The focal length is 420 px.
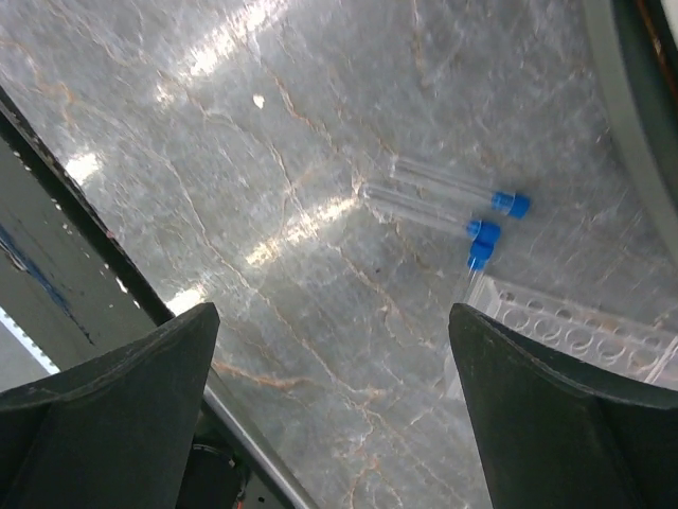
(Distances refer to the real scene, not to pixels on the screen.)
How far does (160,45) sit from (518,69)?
207 mm

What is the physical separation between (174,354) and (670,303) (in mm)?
288

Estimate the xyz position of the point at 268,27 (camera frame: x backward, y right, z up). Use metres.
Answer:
(-0.233, -0.039, 0.129)

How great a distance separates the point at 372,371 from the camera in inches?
12.18

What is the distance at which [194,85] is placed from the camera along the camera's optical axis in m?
0.252

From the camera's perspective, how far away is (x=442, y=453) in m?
0.327

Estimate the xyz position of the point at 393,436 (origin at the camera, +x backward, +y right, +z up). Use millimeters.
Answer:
(-329, 45, -144)

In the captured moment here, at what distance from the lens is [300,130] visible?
0.252m

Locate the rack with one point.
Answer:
[572, 330]

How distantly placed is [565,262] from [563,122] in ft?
0.277

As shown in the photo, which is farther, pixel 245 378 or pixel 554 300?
pixel 245 378

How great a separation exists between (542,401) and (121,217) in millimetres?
295

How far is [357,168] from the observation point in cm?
25.5

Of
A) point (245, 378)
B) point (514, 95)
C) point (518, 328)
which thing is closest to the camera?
point (514, 95)

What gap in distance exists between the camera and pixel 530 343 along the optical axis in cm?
10.1

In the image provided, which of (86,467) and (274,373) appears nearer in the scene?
(86,467)

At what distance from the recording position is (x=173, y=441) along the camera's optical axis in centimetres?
10.8

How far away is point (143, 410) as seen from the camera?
3.61 inches
